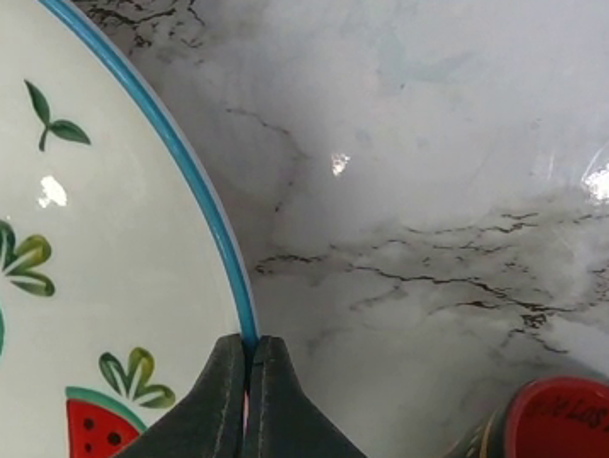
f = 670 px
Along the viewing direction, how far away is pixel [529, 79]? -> 14.6cm
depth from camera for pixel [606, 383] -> 16.7cm
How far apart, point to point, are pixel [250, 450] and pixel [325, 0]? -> 10.4cm
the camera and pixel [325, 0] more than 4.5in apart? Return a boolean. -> true
